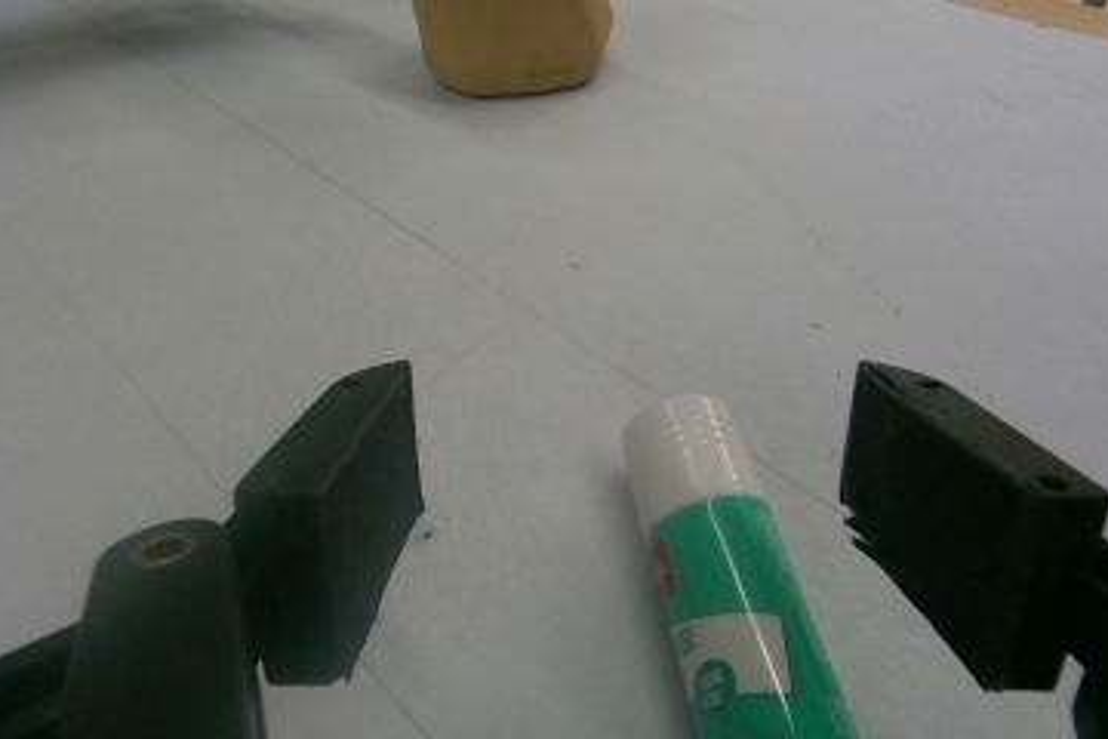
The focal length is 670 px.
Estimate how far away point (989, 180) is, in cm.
23.9
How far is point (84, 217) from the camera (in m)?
0.234
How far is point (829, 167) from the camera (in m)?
0.245
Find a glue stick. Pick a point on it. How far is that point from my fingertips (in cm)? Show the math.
Where the fingertips would meet: at (624, 408), depth ≈ 11.2 cm
Glue stick: at (721, 586), depth ≈ 11.8 cm
Ahead = object depth − fingertip depth = 11.8 − 11.2 = 0.6 cm
Right of the fingertips ≈ 1.8 cm
Down from the fingertips ≈ 3.2 cm
Total distance = √(ahead² + right² + down²) = √(0.6² + 1.8² + 3.2²) = 3.7 cm
